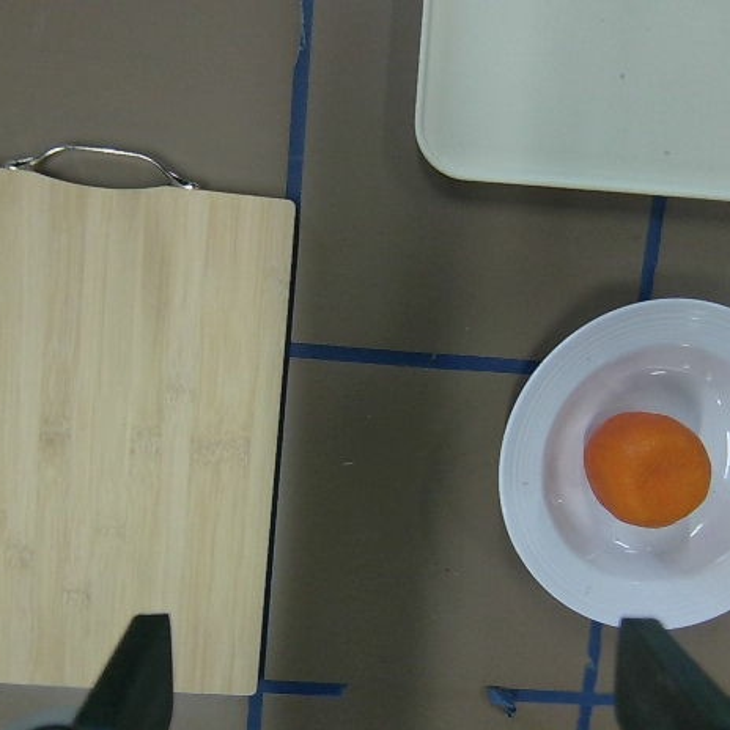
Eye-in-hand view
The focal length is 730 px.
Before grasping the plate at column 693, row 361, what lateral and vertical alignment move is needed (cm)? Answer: right: 22.7 cm, up: 3.6 cm
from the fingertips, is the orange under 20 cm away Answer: no
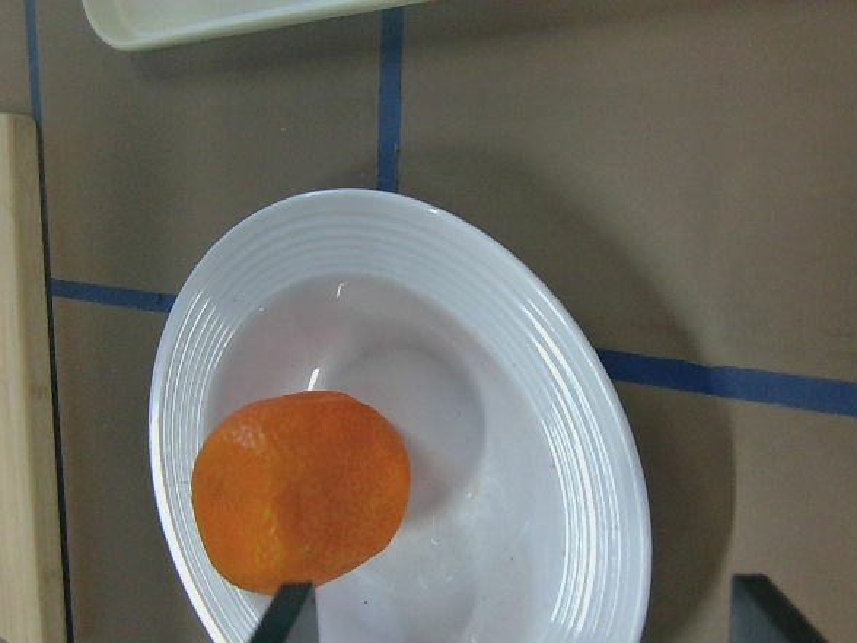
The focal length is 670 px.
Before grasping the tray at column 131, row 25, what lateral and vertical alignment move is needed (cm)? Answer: left: 17.2 cm, up: 19.6 cm
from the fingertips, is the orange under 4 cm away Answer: no
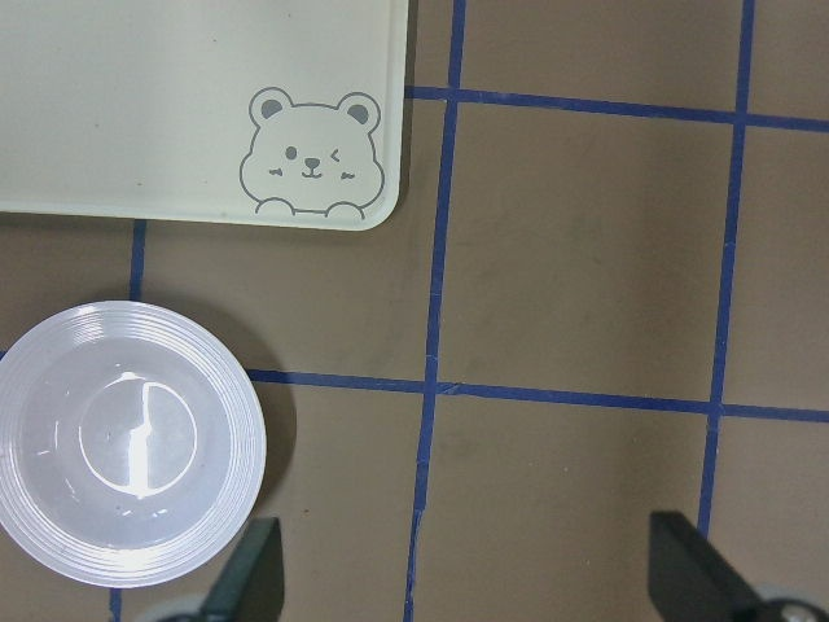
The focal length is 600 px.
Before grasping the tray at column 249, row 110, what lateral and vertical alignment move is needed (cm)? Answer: left: 14.9 cm, up: 18.9 cm
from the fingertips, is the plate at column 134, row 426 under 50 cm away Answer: yes
